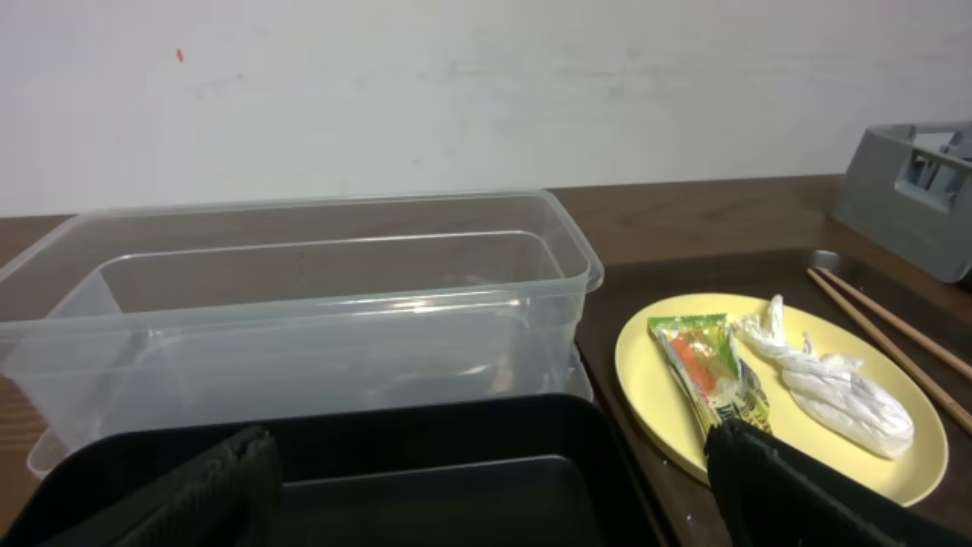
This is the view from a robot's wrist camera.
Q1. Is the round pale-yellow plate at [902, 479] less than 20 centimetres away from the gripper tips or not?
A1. No.

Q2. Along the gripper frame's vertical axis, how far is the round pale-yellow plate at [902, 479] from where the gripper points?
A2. Down by 14.3 centimetres.

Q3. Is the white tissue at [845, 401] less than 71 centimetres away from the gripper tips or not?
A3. Yes.

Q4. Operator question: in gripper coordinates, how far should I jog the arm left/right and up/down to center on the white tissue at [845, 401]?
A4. Right by 21.0 centimetres, then down by 12.2 centimetres.

